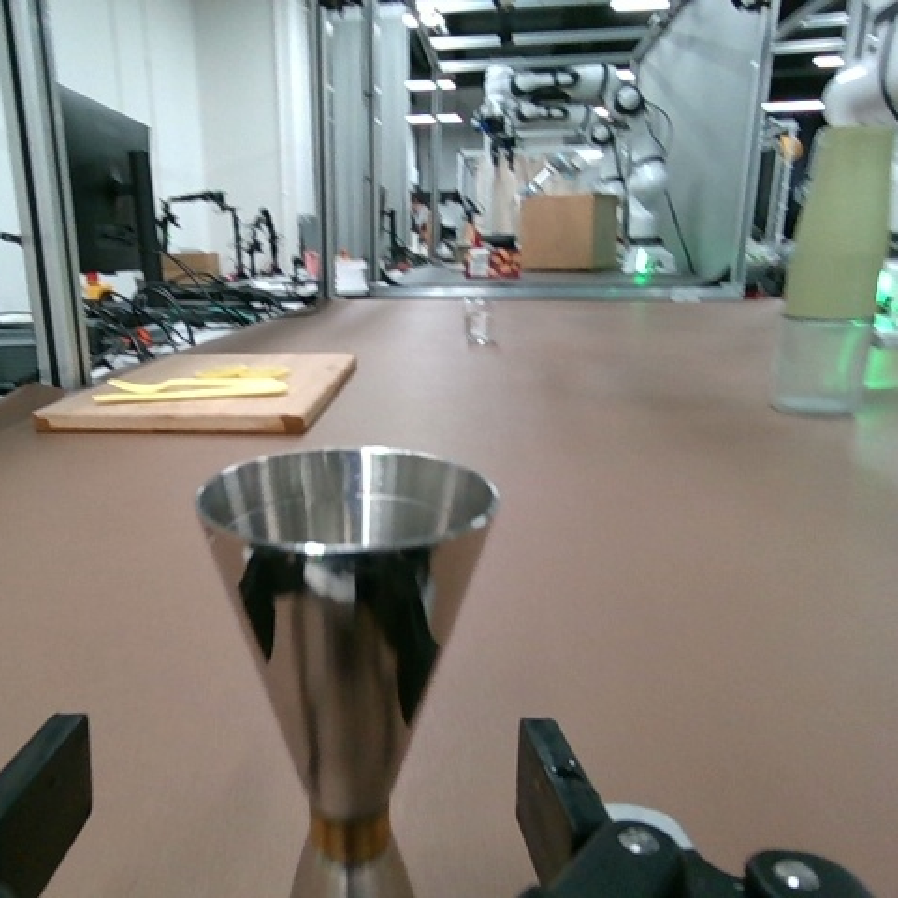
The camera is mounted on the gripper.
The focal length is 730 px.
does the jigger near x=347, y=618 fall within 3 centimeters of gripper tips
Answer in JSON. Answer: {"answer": false}
